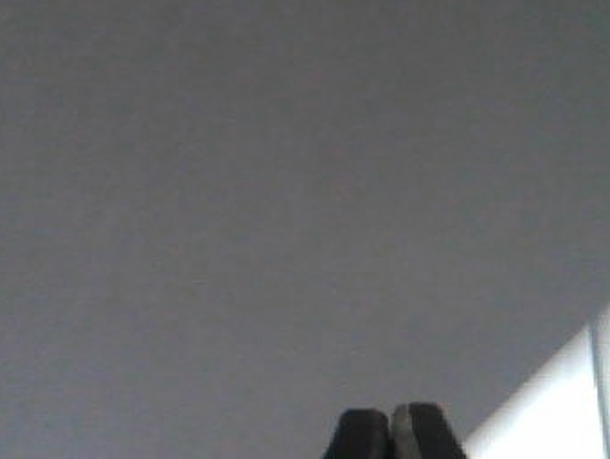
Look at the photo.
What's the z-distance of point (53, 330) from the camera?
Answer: 13 inches.
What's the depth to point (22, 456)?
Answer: 14 inches.
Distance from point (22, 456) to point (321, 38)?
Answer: 8 inches.
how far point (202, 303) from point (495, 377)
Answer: 6 inches.
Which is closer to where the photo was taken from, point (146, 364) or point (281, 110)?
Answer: Point (281, 110).
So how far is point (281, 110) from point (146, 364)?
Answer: 5 inches.
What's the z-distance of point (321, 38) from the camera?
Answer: 11 inches.
